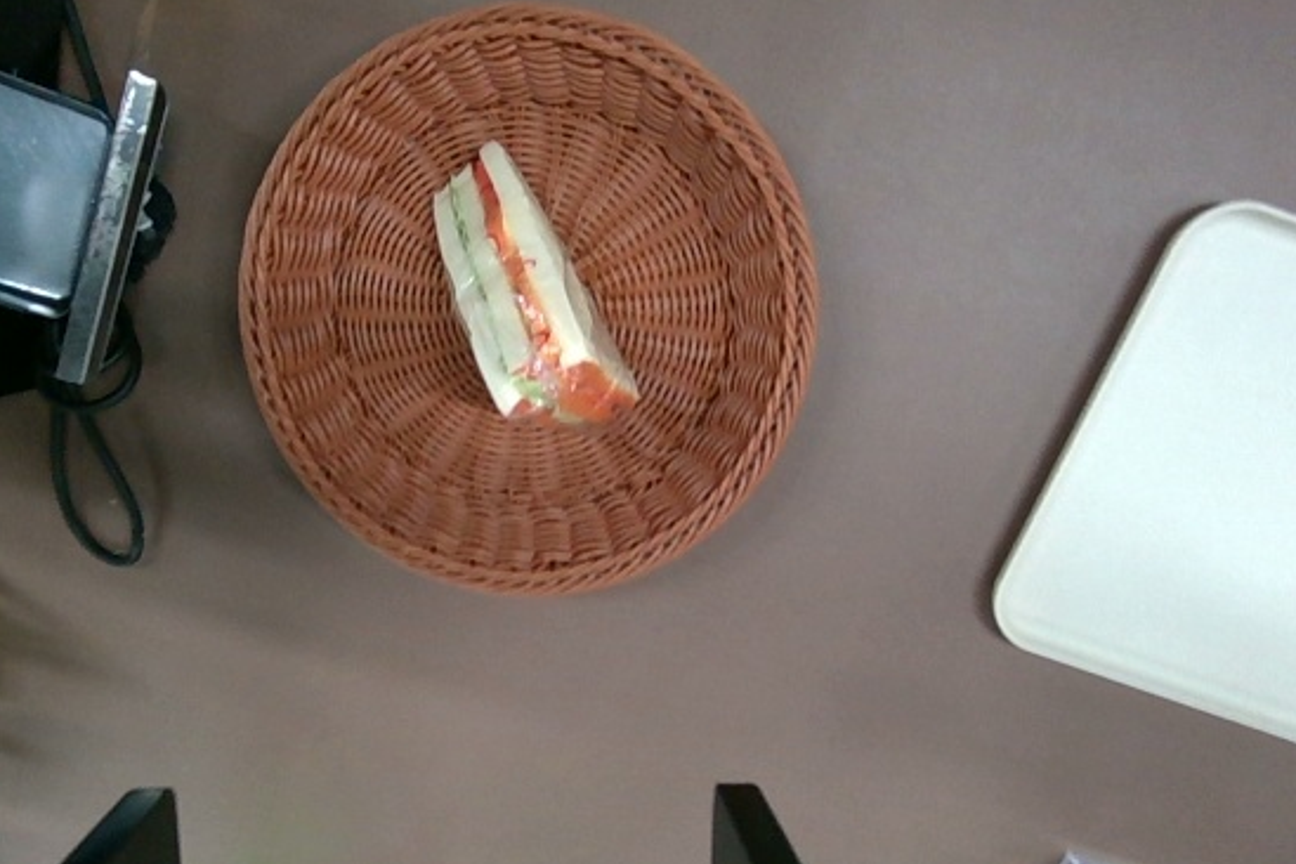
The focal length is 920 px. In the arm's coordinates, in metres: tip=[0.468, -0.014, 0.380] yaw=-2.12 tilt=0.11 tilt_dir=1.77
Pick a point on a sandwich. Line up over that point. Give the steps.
Sandwich: at (525, 293)
Spot straight below the gripper: (591, 435)
Error right in the image ≈ -0.024 m
Error up in the image ≈ 0.081 m
Image right, in the arm's axes = (cos(yaw), sin(yaw)) = (cos(-2.12), sin(-2.12)) = (-0.522, -0.853)
Image up, in the arm's axes = (-sin(yaw), cos(yaw)) = (0.853, -0.522)
Move = error right × image right + error up × image up = -0.024 × (-0.522, -0.853) + 0.081 × (0.853, -0.522) = (0.082, -0.022) m
New position = tip + move = (0.468, -0.014) + (0.082, -0.022) = (0.550, -0.036) m
Length of the move = √(0.082² + (-0.022)²) = 0.085 m
Already lined up (within 0.02 m)? 0.085 ≥ 0.02, so no
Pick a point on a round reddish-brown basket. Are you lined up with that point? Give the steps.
Round reddish-brown basket: at (678, 388)
Spot straight below the gripper: (591, 435)
Error right in the image ≈ 0.049 m
Error up in the image ≈ 0.027 m
Image right, in the arm's axes = (cos(yaw), sin(yaw)) = (cos(-2.12), sin(-2.12)) = (-0.522, -0.853)
Image up, in the arm's axes = (-sin(yaw), cos(yaw)) = (0.853, -0.522)
Move = error right × image right + error up × image up = 0.049 × (-0.522, -0.853) + 0.027 × (0.853, -0.522) = (-0.003, -0.056) m
New position = tip + move = (0.468, -0.014) + (-0.003, -0.056) = (0.465, -0.070) m
Length of the move = √((-0.003)² + (-0.056)²) = 0.056 m
Lined up (within 0.02 m)? 0.056 ≥ 0.02, so no
